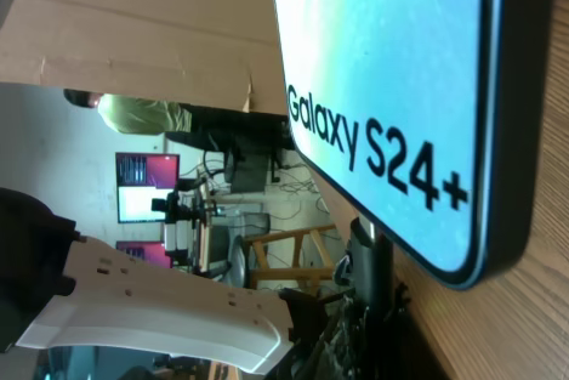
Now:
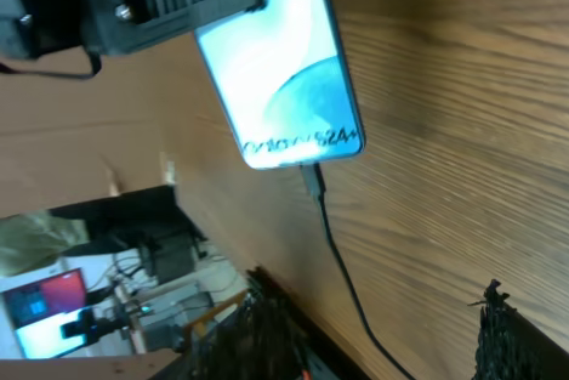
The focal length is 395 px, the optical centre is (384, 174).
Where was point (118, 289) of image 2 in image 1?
[203, 185]
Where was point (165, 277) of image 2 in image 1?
[237, 187]
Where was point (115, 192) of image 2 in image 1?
[247, 108]
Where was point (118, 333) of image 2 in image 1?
[191, 222]
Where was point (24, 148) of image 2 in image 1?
[192, 43]
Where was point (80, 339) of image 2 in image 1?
[163, 215]
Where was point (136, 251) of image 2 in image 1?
[223, 156]
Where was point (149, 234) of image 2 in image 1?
[238, 145]
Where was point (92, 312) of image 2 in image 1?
[178, 197]
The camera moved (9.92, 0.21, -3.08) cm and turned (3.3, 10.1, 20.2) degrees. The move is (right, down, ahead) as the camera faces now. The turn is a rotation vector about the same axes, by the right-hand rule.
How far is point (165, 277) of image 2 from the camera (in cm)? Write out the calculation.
In image 1: (237, 187)
Lens distortion: small
Corrected for the turn = (237, 187) rotated by (-3.3, -10.1, -20.2) degrees = (171, 279)
Shift in x = 171 - 165 = 6 px, too small to triangulate
Depth: about 315.1 cm
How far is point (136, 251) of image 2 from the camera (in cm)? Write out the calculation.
In image 1: (223, 156)
Lens distortion: small
Corrected for the turn = (223, 156) rotated by (-3.3, -10.1, -20.2) degrees = (144, 253)
Shift in x = 144 - 136 = 8 px, too small to triangulate
Depth: about 300.4 cm
